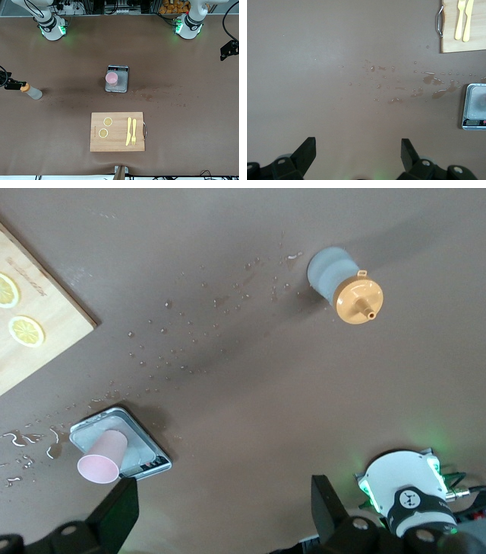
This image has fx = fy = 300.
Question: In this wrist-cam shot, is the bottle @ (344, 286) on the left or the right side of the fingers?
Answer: Right.

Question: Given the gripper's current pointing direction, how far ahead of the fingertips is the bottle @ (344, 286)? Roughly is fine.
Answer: 7 inches.

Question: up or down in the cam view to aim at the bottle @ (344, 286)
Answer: Up.

